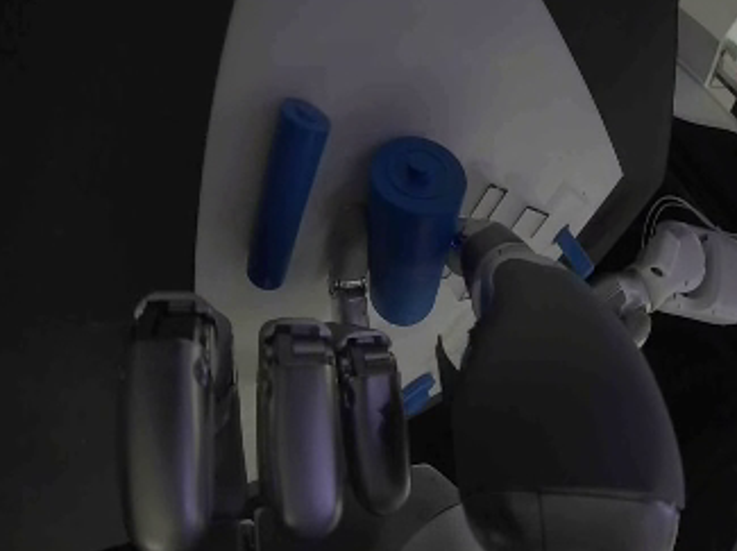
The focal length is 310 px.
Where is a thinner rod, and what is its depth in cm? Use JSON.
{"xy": [284, 191], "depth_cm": 7.9}
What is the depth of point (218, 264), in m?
0.10
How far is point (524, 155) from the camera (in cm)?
15.9
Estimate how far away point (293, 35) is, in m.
0.06
